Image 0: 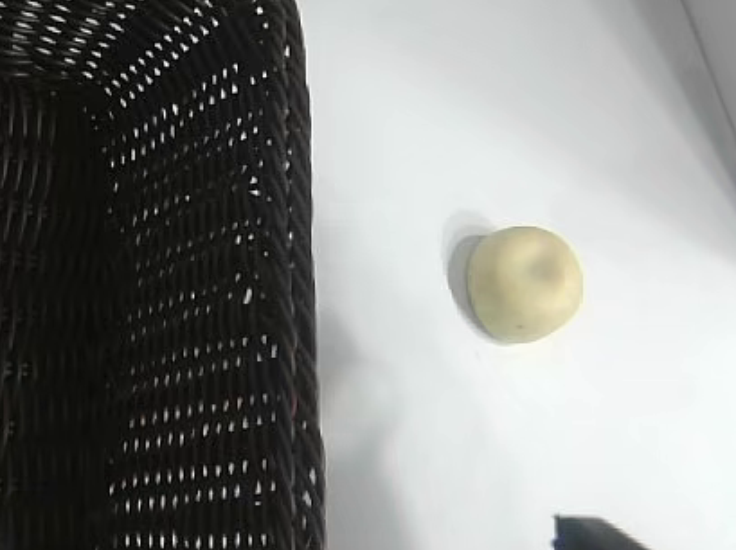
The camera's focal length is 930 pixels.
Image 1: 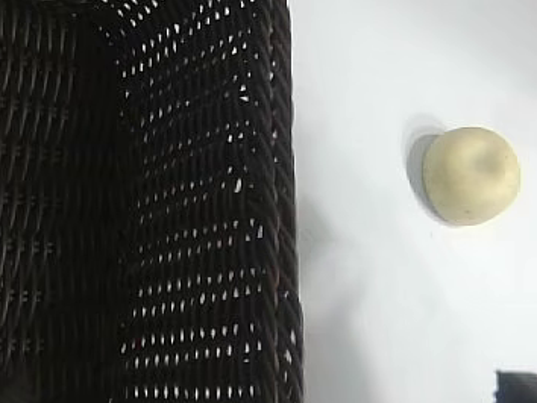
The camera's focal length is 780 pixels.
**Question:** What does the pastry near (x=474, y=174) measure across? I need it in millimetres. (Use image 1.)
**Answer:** 78 mm

